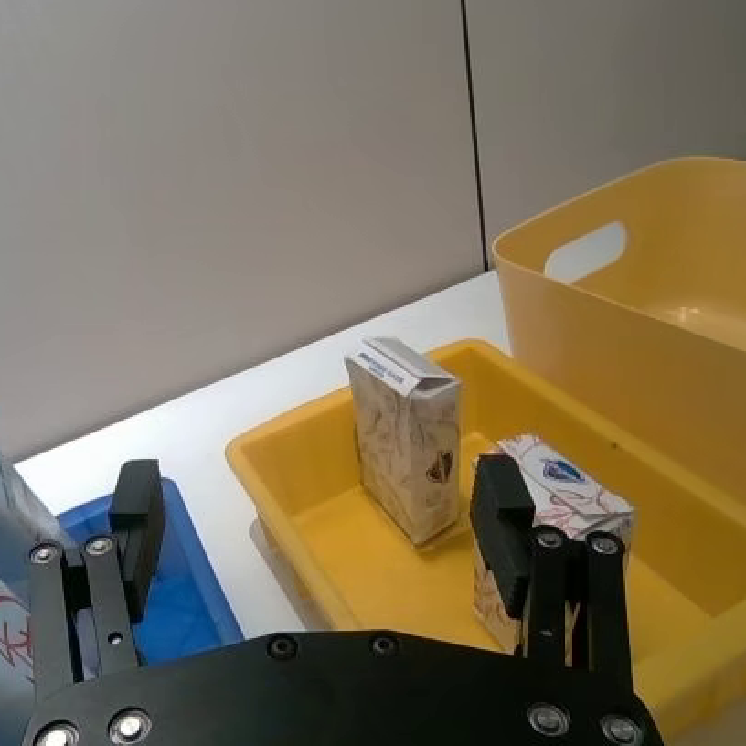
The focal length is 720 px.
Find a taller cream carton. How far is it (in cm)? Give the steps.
Location: (404, 437)
Edge pixels: (397, 340), (427, 541)
Size in pixels = √((427 − 397)² + (541 − 340)²) = 203 px
Actual size ≈ 11.7 cm
Depth = focal length × actual size ÷ size in pixels = 720 × 11.7 ÷ 203 = 41.5 cm
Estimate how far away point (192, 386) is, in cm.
63.8
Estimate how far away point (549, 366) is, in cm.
44.4
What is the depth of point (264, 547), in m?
0.452
